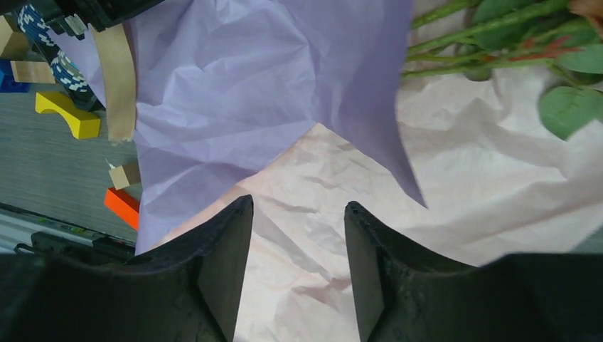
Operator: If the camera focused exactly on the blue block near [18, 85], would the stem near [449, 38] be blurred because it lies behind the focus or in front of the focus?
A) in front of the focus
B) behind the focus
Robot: A) in front of the focus
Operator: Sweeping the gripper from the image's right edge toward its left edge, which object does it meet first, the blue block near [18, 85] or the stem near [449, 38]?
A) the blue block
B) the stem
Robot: B) the stem
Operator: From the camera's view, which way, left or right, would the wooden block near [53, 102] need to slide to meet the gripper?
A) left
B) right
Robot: B) right
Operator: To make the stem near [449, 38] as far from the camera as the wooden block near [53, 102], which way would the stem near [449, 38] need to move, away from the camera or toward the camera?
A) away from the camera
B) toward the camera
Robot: A) away from the camera
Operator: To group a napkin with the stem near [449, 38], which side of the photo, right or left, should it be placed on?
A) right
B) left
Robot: A) right
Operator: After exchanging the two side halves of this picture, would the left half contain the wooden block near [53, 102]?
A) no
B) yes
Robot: A) no
